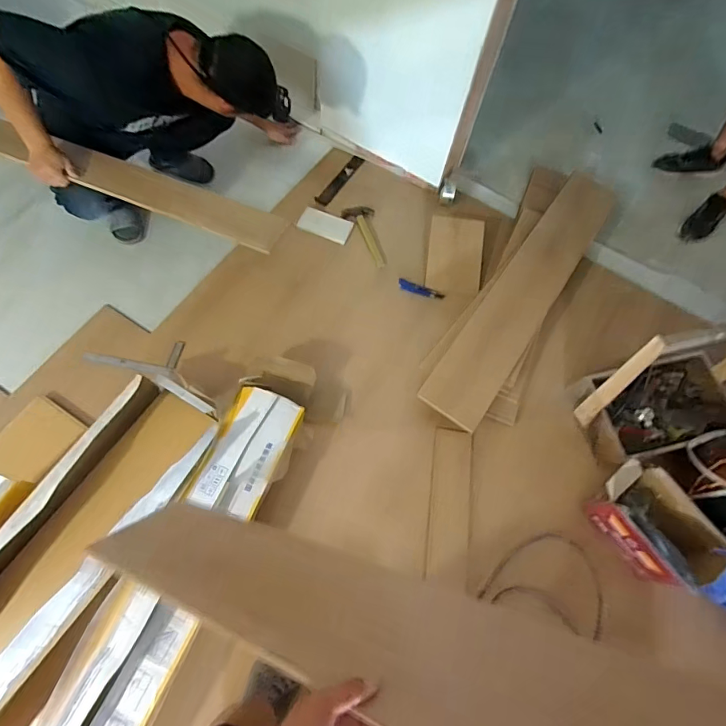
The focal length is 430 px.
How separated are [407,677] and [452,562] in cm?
29.8

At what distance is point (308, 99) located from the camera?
163.4 centimetres

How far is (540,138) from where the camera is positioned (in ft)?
5.798

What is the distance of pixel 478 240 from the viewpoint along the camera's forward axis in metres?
1.539

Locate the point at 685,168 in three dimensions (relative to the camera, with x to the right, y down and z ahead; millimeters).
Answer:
(1249, -756, 1657)

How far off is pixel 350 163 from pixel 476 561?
145.8 cm

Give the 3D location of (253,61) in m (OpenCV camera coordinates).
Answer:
(-0.278, -0.765, 1.086)

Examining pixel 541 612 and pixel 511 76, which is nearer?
pixel 541 612

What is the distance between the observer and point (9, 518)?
105.7cm

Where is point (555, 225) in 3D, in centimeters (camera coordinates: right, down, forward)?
(66.8, -47.8, 148.2)

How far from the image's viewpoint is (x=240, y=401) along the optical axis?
124.7 cm

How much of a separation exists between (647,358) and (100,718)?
1483 mm

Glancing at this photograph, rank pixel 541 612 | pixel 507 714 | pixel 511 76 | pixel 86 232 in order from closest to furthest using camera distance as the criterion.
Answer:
1. pixel 507 714
2. pixel 541 612
3. pixel 86 232
4. pixel 511 76

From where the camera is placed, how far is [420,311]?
4.775ft

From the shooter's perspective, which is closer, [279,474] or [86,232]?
[279,474]

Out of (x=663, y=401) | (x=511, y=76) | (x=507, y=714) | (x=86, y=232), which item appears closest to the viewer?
(x=507, y=714)

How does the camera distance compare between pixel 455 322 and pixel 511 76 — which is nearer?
pixel 455 322

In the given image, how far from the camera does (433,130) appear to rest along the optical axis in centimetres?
149.0

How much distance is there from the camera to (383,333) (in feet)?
4.733

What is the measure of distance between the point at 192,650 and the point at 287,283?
1088 millimetres

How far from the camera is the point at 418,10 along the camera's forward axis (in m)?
1.283

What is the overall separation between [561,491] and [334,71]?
1.584 m

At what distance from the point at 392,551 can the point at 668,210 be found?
1.677m
